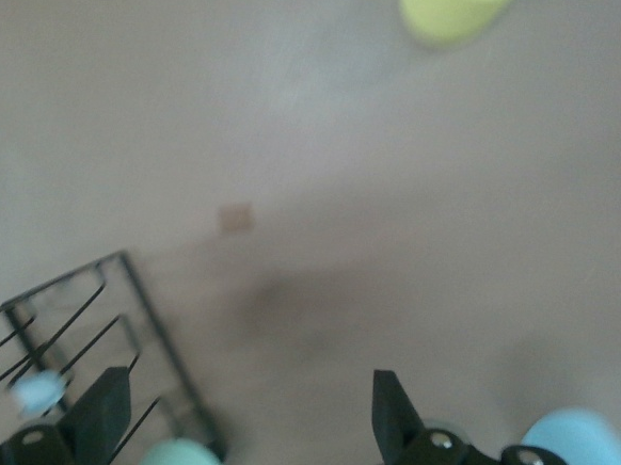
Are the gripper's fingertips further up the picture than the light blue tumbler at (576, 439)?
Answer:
yes
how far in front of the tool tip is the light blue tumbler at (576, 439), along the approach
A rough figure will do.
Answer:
~16 centimeters
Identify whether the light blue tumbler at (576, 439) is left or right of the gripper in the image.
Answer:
right
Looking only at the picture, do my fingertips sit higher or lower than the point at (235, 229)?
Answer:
lower
